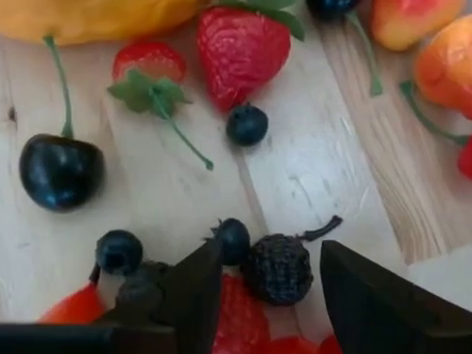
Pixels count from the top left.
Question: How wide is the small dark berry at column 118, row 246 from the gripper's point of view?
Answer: Around 1.5 cm.

